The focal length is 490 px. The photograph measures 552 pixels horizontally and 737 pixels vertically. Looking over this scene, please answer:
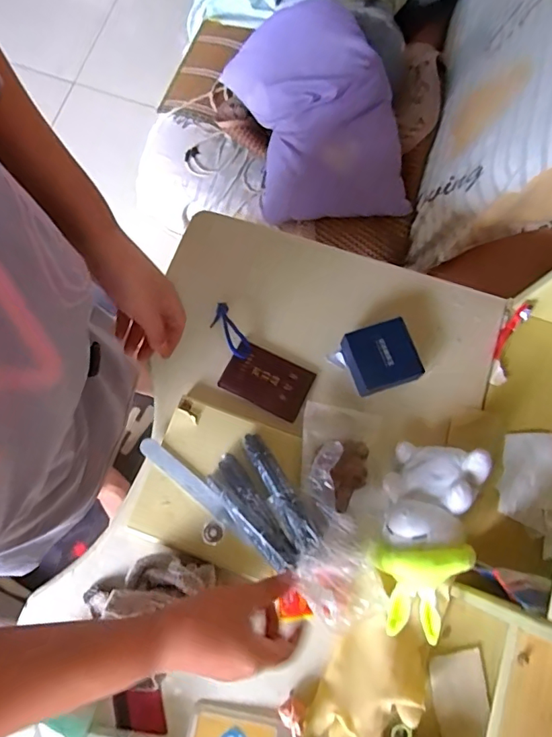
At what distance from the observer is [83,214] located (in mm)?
409

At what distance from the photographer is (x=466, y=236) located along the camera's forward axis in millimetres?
910

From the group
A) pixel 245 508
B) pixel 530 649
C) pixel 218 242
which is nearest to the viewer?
pixel 530 649

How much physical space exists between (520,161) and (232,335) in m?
0.542

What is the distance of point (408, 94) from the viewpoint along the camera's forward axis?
104.4 cm

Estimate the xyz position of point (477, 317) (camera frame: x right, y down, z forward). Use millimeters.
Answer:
(270, -68, 664)

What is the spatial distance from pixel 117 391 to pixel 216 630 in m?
0.482

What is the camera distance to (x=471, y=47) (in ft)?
3.431

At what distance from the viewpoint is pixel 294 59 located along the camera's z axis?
99.2cm

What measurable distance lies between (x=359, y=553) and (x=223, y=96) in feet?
3.470

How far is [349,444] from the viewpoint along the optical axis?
1.958ft

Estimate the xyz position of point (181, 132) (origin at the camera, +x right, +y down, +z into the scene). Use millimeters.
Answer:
(-220, -545, 1140)

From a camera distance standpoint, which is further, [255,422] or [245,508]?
[255,422]

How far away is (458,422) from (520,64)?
2.181 ft

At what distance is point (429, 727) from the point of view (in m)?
0.542

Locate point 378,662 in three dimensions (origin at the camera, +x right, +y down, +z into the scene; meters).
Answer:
(0.112, 0.322, 0.530)

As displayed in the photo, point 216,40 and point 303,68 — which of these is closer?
point 303,68

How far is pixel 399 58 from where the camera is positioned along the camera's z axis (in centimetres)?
105.8

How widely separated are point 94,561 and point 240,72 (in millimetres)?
986

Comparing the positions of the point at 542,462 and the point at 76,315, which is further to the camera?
the point at 542,462

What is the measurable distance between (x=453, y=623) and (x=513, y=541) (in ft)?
0.396

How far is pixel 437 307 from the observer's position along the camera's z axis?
64.2 centimetres

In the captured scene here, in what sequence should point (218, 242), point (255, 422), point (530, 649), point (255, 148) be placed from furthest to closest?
point (255, 148) > point (218, 242) > point (255, 422) > point (530, 649)
